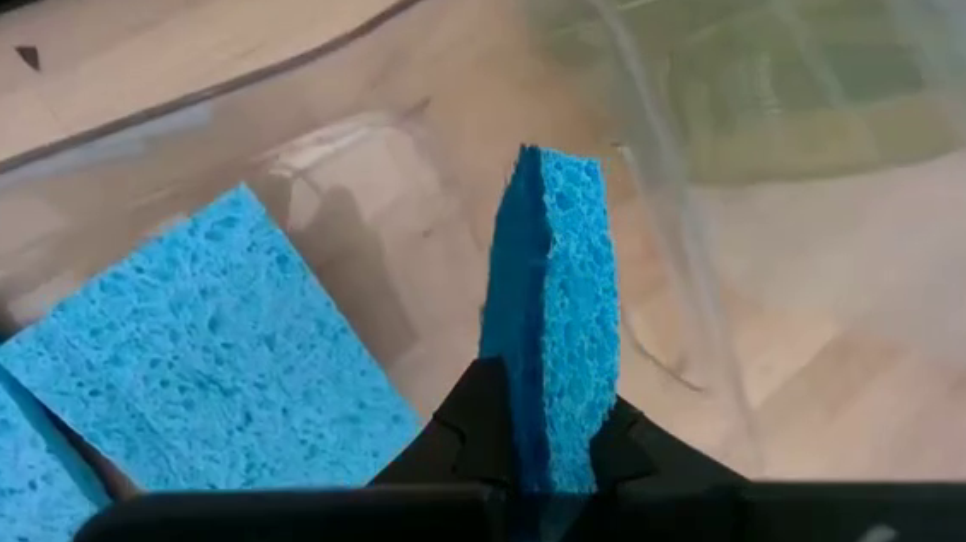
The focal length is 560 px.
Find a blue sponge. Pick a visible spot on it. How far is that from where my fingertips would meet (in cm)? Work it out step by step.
Where the fingertips would meet: pixel (512, 365), depth ≈ 11.0 cm
Blue sponge: pixel (200, 363), depth ≈ 15.6 cm
Forward = object depth - fingertip depth = 15.6 - 11.0 = 4.6 cm
Right of the fingertips ≈ -8.4 cm
Down from the fingertips ≈ 0.8 cm
Straight-line distance = √(forward² + right² + down²) = √(4.6² + (-8.4)² + 0.8²) = 9.6 cm
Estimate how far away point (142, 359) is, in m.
0.151
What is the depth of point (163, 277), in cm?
15.0
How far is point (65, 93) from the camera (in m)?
0.163
